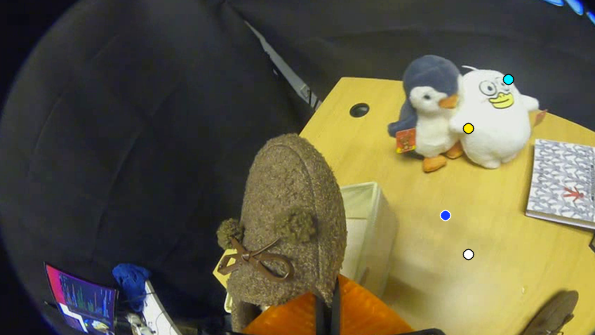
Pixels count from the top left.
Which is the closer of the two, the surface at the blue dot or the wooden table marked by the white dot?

The wooden table marked by the white dot.

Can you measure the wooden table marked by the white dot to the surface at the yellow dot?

~9.7 inches.

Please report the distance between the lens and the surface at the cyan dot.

~9.2 inches.

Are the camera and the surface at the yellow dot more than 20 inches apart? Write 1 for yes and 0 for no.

0

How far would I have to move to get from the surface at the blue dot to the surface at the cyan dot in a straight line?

~12.2 inches.

